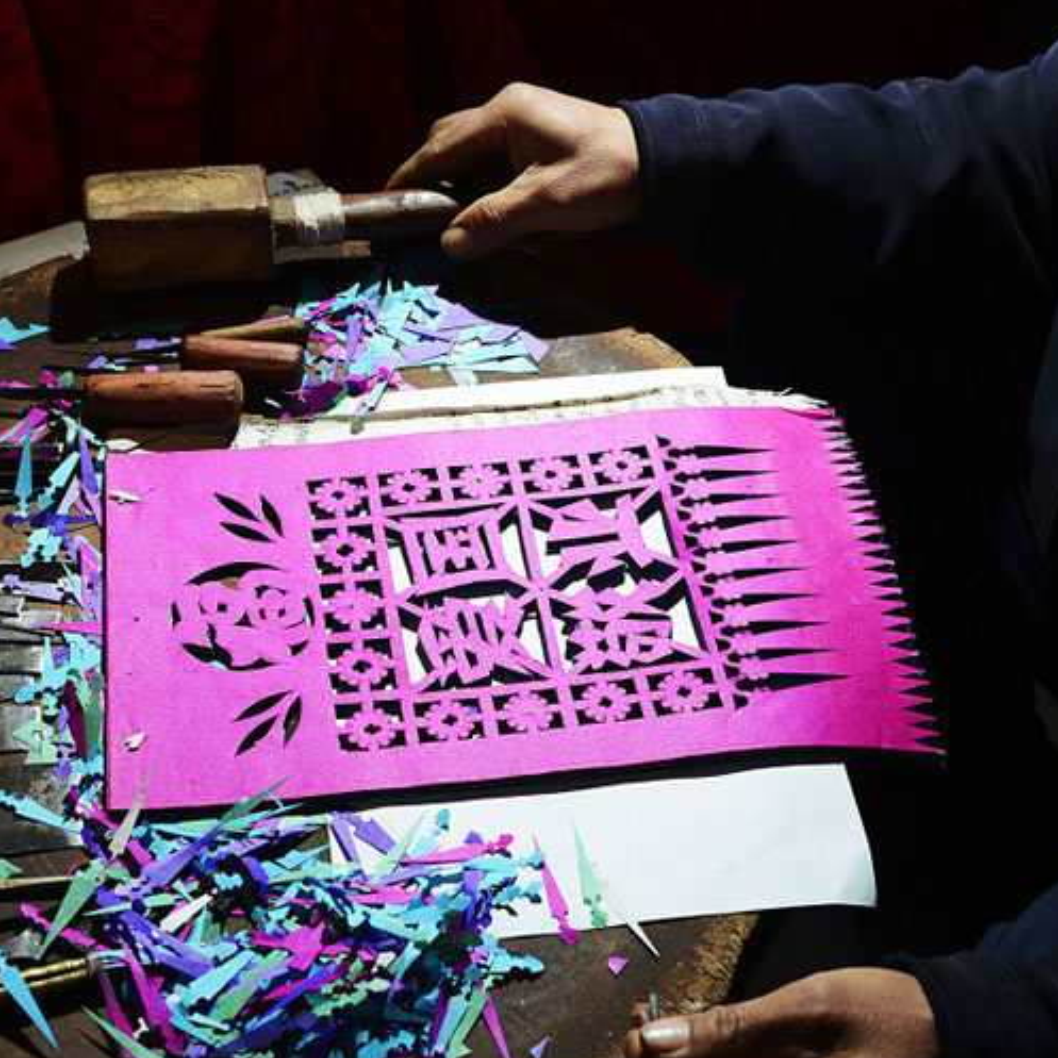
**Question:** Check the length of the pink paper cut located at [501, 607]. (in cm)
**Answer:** It's about 33.3 centimetres long.

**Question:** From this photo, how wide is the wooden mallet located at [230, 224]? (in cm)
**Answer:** Around 5.4 centimetres across.

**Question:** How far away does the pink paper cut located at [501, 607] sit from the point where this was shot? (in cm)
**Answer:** Approximately 82.5 centimetres.

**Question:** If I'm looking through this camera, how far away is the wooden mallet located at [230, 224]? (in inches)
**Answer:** 35.8 inches from the camera.

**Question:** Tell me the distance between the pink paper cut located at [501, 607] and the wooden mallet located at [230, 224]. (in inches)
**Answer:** That's roughly 9.3 inches.

